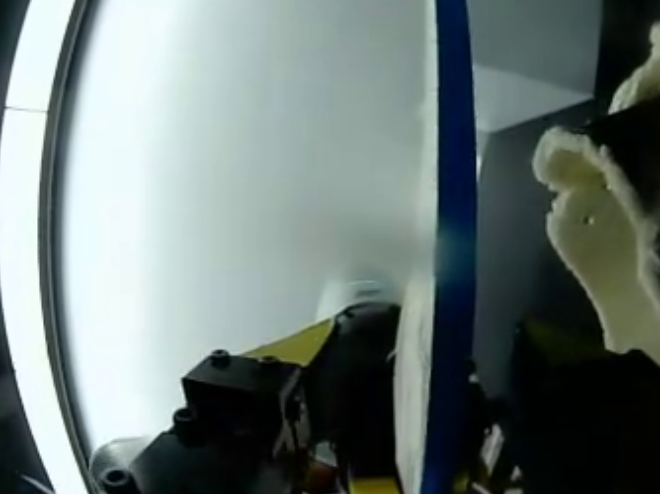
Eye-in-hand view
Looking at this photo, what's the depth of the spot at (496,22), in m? It's 0.306 meters away.
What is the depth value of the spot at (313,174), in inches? 63.0 inches, roughly.
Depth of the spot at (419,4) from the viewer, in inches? It's about 55.0 inches away.
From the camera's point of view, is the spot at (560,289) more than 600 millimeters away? nope
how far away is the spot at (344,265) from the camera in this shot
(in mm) Maybe 1664 millimeters.
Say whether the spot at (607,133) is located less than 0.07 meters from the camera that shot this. nope
